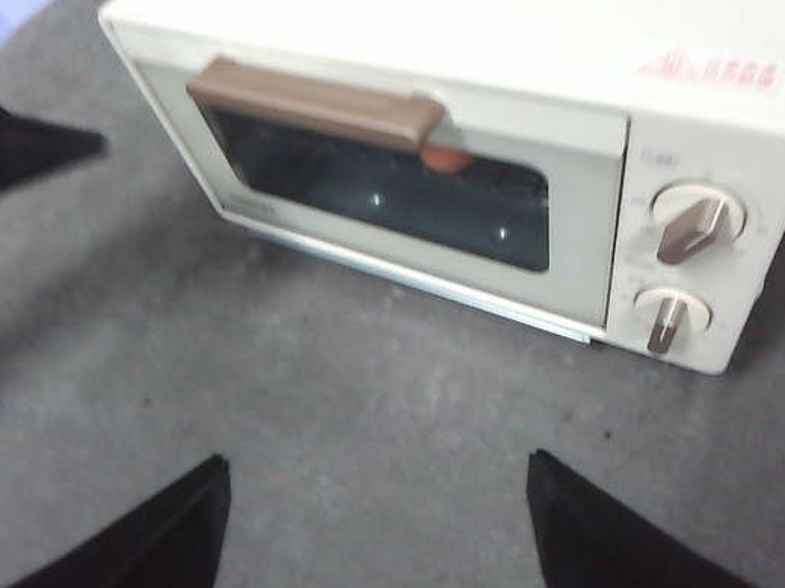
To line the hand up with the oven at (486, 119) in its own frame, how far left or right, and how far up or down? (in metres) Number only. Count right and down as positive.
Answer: [+0.048, -0.042]
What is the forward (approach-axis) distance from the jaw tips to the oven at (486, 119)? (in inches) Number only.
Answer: 8.1
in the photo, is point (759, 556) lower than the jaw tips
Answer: yes
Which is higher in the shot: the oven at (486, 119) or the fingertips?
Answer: the oven at (486, 119)
